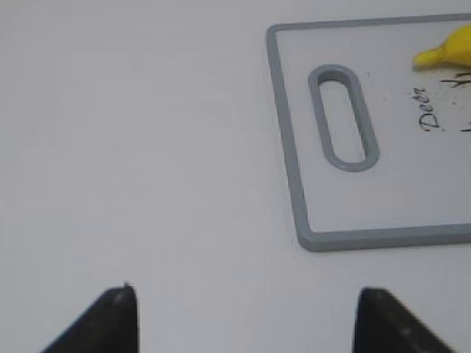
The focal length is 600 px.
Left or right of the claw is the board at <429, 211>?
right
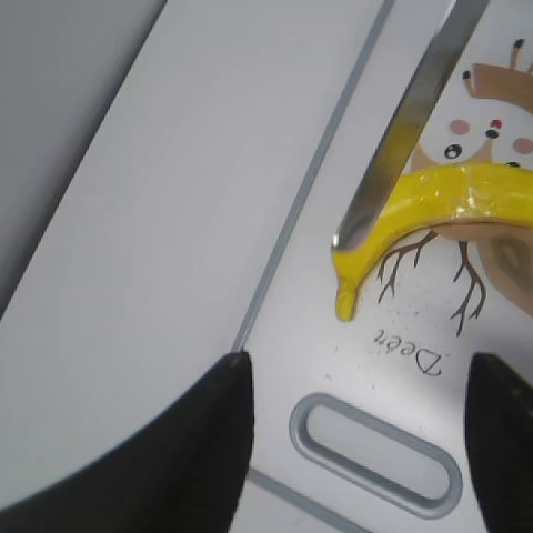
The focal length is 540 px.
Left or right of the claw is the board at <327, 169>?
left
